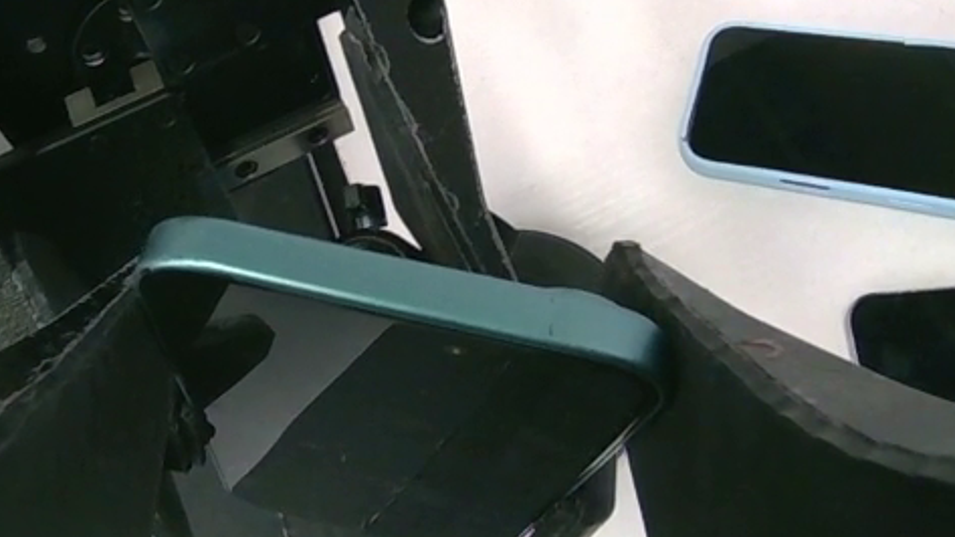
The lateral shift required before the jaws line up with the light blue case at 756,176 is 15.1 centimetres right.
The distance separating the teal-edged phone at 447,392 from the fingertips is 3.6 centimetres.
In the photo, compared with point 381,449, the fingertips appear higher.
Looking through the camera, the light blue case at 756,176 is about 37.7 centimetres away.
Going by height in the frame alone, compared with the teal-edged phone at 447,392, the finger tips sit higher.
